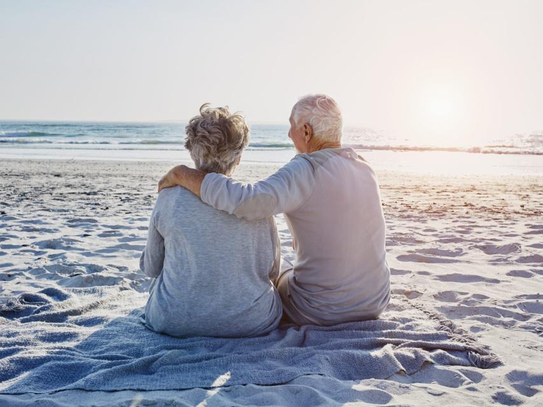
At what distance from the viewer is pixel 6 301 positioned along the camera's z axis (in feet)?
11.3

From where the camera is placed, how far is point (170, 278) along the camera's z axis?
2658 millimetres

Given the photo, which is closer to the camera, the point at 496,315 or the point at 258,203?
the point at 258,203

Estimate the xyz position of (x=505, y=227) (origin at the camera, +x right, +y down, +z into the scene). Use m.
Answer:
(2.90, 0.29, 6.14)

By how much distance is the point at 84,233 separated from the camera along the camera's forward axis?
561 centimetres

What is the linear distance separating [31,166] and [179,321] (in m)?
12.7

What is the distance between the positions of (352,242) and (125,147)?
2380 centimetres

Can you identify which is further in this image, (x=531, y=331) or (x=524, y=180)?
(x=524, y=180)

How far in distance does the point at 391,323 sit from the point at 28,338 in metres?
2.06

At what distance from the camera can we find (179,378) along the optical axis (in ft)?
7.65

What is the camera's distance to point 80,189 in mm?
9438

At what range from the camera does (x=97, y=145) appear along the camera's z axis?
2589 cm

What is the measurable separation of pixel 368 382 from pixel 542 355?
1077 mm

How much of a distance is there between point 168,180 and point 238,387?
3.50ft

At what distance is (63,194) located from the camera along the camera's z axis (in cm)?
870

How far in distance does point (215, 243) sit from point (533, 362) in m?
1.76

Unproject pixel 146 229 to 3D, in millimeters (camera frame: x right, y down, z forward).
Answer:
(-1459, 301, 5882)

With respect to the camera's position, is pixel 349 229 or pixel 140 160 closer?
pixel 349 229

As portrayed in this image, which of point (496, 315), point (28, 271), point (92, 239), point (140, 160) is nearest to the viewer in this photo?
point (496, 315)

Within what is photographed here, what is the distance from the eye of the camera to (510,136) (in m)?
42.8

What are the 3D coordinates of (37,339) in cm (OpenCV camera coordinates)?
(-129, 75, 278)

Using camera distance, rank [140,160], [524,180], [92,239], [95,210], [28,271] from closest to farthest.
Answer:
1. [28,271]
2. [92,239]
3. [95,210]
4. [524,180]
5. [140,160]

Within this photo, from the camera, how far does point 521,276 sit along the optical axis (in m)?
4.15
